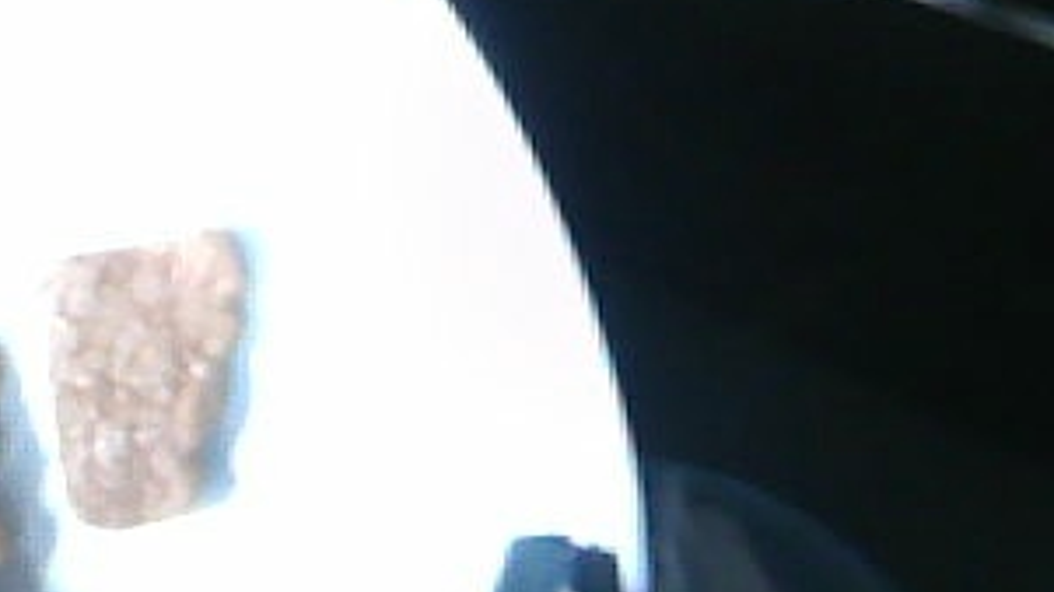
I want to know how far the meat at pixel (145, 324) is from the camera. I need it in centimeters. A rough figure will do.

Estimated at 14 centimeters.

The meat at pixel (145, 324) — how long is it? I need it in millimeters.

I'd say 22 millimeters.

